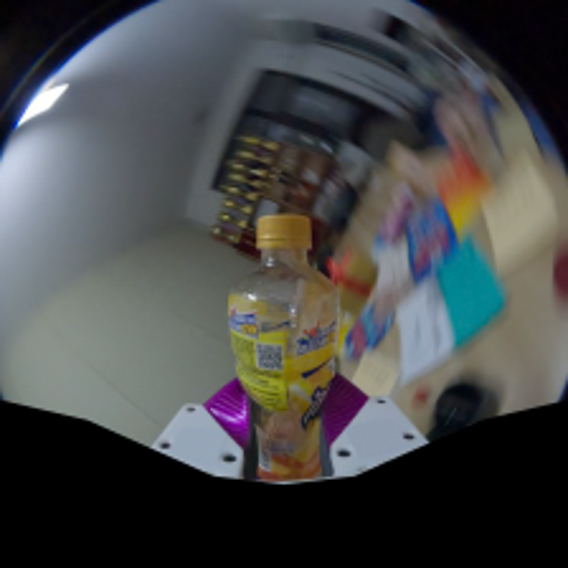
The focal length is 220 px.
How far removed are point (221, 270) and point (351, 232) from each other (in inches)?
75.37

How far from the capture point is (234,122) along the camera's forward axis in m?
2.751

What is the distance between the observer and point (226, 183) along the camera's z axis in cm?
320.1

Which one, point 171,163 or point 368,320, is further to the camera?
point 171,163

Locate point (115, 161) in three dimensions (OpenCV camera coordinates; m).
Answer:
(-1.816, -1.311, 1.541)

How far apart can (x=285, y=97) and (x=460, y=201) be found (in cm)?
343.4

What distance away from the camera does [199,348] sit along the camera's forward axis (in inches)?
69.54

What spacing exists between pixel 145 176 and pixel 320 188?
7.724 ft

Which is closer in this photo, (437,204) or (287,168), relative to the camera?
(437,204)

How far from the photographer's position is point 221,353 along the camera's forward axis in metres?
1.832

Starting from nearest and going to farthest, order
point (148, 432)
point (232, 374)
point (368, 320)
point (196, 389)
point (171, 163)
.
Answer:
point (368, 320) → point (148, 432) → point (196, 389) → point (232, 374) → point (171, 163)

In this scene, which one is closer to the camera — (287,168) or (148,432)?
(148,432)

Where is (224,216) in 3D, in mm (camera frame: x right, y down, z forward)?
(-915, -1013, 3212)

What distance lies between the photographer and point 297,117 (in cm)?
262.8

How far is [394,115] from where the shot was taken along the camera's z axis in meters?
2.327

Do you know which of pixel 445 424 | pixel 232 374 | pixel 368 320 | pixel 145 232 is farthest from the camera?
pixel 145 232

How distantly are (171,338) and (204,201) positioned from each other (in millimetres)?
2508

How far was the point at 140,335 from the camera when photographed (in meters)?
1.577

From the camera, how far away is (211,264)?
110.81 inches

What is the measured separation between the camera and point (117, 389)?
113.0 cm

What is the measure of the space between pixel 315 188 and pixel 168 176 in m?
2.108

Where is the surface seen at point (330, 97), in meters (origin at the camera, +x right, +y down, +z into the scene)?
(0.703, -2.797, 2.388)

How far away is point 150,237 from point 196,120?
1.853 metres
